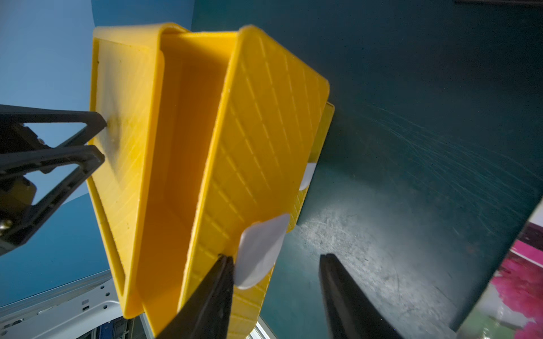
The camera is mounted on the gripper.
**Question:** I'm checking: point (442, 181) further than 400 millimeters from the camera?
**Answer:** No.

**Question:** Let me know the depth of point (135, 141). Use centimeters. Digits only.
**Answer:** 12.5

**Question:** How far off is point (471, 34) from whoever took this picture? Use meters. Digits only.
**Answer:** 0.181

